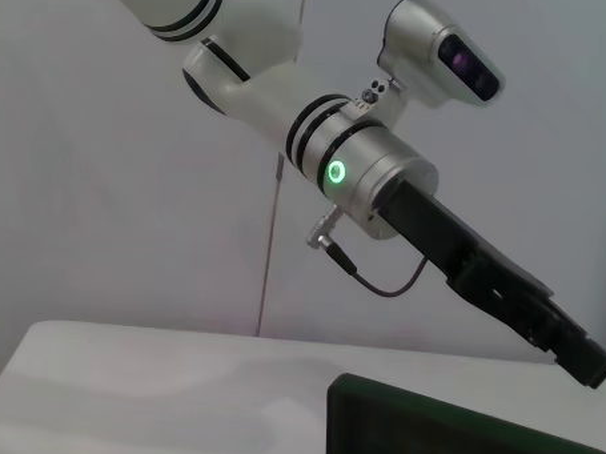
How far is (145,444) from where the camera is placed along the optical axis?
1.772ft

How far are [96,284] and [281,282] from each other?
0.186m

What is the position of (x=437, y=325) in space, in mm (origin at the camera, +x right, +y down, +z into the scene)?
(143, 105, 871)

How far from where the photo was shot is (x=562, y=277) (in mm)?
886

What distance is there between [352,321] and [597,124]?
0.328 m

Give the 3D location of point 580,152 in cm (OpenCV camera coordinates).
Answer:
(28.9, -7.8, 86.1)

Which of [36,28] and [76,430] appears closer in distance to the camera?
[76,430]

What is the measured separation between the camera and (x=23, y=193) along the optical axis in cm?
76.6

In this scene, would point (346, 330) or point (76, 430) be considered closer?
point (76, 430)

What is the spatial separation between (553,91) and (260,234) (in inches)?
13.21

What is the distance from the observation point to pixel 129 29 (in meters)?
0.754

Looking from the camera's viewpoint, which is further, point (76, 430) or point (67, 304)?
point (67, 304)

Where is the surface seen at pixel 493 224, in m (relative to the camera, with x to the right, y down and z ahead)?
(0.200, -0.003, 0.861)

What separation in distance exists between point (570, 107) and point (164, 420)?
531mm

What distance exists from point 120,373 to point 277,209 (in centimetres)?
24.3

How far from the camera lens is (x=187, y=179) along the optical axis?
0.792 m

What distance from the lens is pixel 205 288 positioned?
2.682 feet

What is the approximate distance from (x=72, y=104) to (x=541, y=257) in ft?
1.673

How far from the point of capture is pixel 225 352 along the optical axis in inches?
29.67

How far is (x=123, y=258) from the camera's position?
31.34 inches

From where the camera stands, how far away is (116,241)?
0.791 meters
